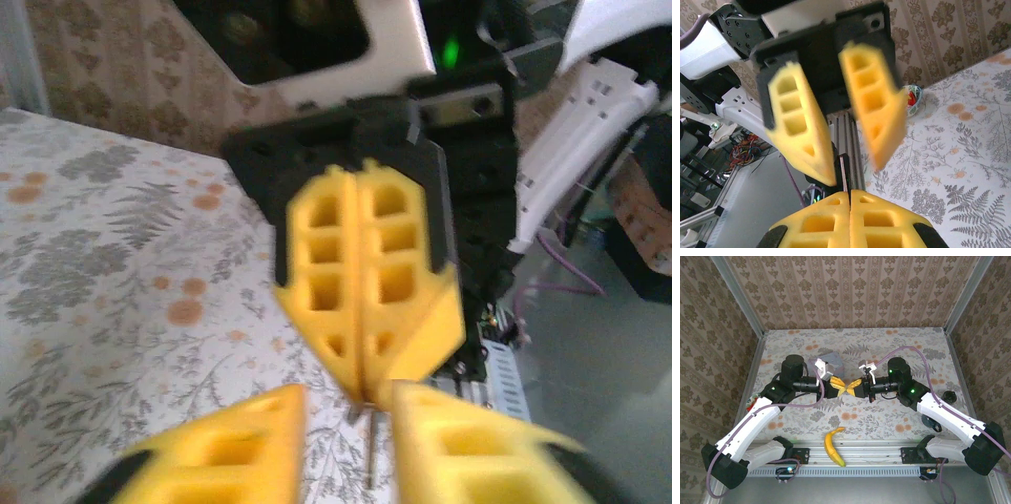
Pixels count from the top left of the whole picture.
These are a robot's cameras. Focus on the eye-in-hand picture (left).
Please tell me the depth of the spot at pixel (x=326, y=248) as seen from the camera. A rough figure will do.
About 117 mm
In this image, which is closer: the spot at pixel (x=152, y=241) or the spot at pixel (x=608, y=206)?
The spot at pixel (x=152, y=241)
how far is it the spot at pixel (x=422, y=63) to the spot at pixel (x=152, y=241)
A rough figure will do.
About 500 mm
